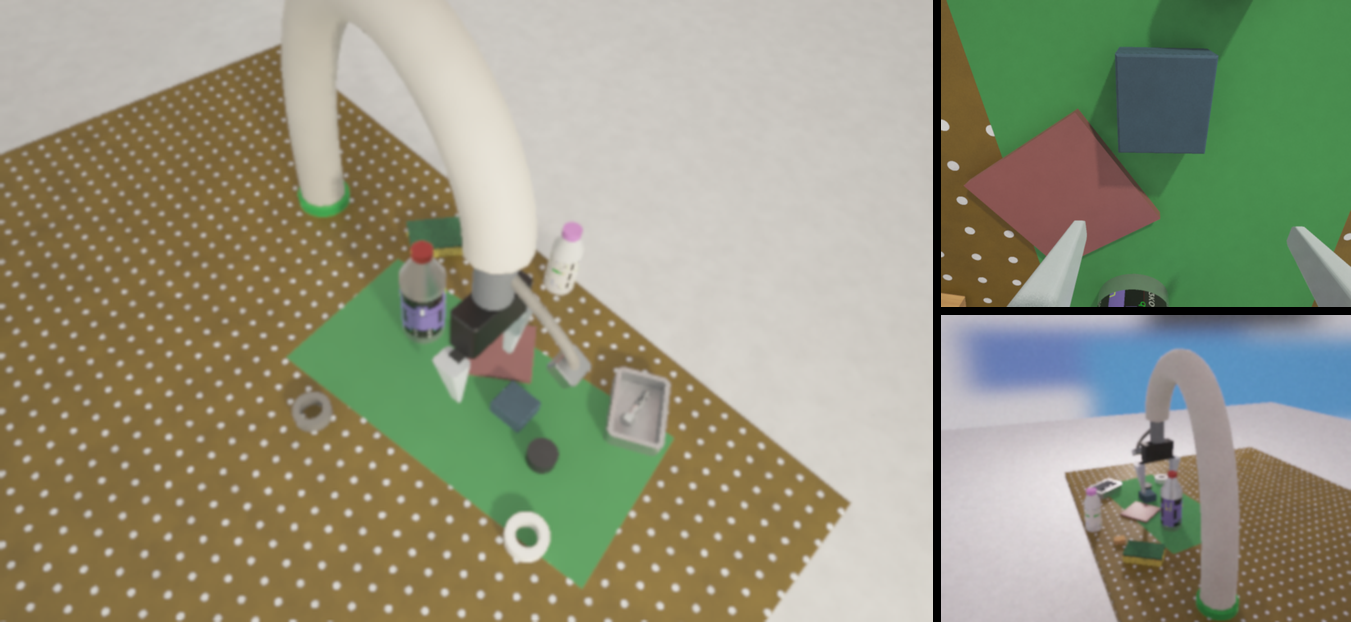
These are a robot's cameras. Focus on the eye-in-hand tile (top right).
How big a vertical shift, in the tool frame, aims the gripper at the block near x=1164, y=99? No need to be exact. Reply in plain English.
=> 6 centimetres up in the tool frame.
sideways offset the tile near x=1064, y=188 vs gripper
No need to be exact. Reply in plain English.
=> Estimate: 8 centimetres left.
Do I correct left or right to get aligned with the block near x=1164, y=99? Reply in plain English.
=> Should be left.
